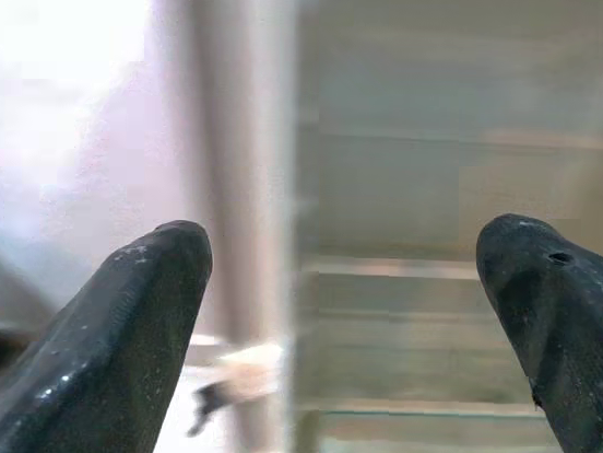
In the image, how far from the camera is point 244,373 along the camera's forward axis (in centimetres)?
26.0

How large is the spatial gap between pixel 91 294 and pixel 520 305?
0.07 metres

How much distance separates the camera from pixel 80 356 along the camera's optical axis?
0.192 ft

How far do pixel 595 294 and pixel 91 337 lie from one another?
7.2cm

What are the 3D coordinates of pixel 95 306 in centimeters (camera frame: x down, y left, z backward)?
(1.2, 3.0, -6.6)

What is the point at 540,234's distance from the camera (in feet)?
0.28

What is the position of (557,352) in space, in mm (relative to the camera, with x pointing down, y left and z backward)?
(21, -43, -72)

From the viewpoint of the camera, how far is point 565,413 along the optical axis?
0.07 metres

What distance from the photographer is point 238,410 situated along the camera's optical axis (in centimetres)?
28.0

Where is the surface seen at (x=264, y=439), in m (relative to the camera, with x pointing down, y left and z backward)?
(0.151, 0.026, -0.320)

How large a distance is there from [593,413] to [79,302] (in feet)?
0.26

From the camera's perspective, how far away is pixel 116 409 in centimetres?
6.3

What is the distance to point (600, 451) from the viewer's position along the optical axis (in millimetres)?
64

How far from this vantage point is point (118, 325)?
0.06 metres

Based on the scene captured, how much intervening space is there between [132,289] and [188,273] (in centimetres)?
2.0

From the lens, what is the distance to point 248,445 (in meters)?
0.32

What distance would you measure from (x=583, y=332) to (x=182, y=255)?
7.0 cm

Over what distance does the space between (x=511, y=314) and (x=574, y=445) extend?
25mm
